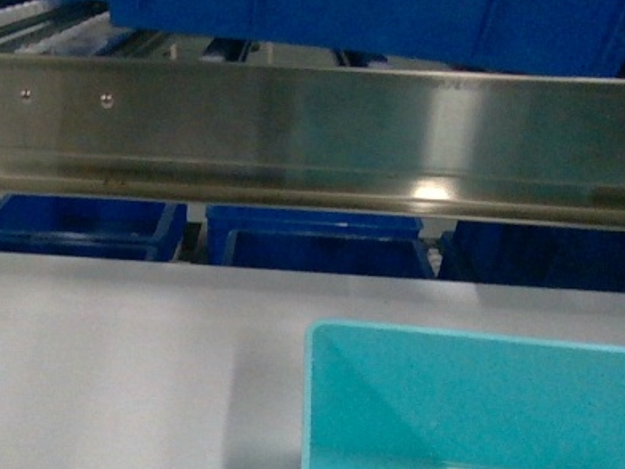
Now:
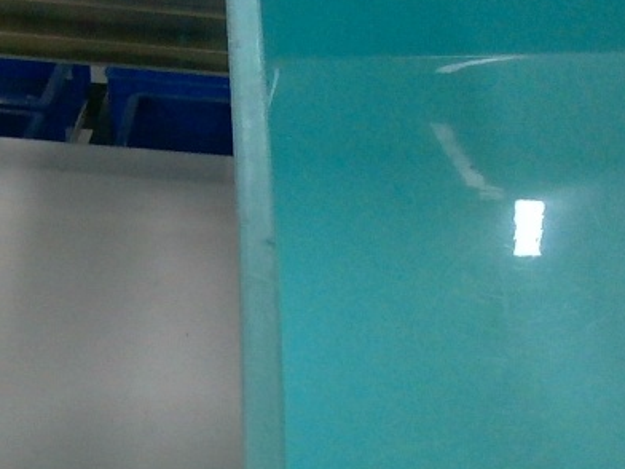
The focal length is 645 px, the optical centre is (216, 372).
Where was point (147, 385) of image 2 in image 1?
[283, 442]
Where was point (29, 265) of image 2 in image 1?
[179, 352]
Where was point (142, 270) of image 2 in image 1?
[270, 355]
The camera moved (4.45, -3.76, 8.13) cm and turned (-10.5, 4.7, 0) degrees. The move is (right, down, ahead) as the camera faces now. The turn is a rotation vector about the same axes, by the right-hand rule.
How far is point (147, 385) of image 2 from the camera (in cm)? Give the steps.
Match in image 1: (283, 442)
Lens distortion: small
Corrected for the turn = (283, 442) rotated by (10.5, -4.7, 0) degrees = (230, 323)
Shift in x = 230 − 147 = 83 px
Pixels from centre = 230 − 216 = 14 px
Depth = (focal length × move right − pixels from centre × move ahead) ÷ shift = (645 × 4.45 − 14 × 8.13) ÷ 83 = (2870.25 − 113.82) ÷ 83 = 2756.43 ÷ 83 = 33.2 cm
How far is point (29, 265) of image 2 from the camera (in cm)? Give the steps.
Match in image 1: (179, 352)
Lens distortion: small
Corrected for the turn = (179, 352) rotated by (10.5, -4.7, 0) degrees = (124, 231)
Shift in x = 124 − 29 = 95 px
Pixels from centre = 124 − 216 = -92 px
Depth = (focal length × move right − pixels from centre × move ahead) ÷ shift = (645 × 4.45 − (-92) × 8.13) ÷ 95 = (2870.25 − (-747.96)) ÷ 95 = 3618.21 ÷ 95 = 38.1 cm
